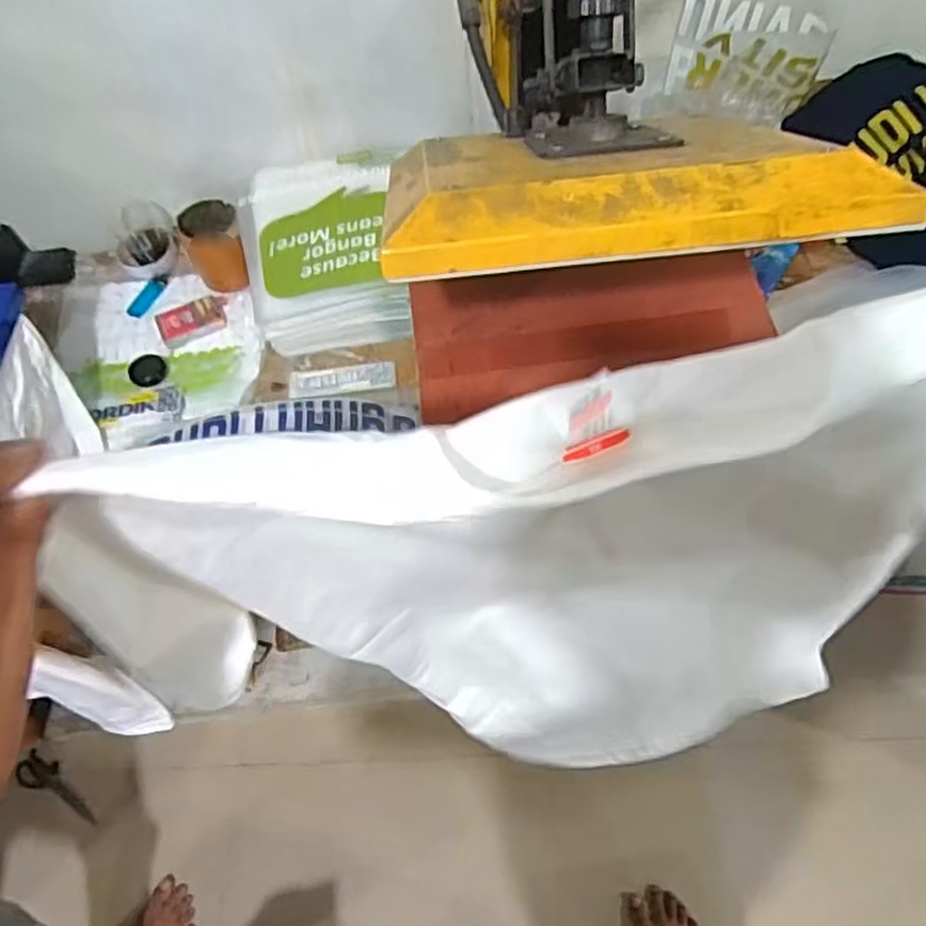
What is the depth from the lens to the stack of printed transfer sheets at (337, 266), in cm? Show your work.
Opposite edges: (328, 159), (328, 350)
Actual size across the line of sight: about 26.2 cm
Size in the image = 350 - 159 = 191 px
Focal length: about 740 px
Depth = focal length * actual size / size in the image = 740 * 26.2 / 191 = 101.5 cm
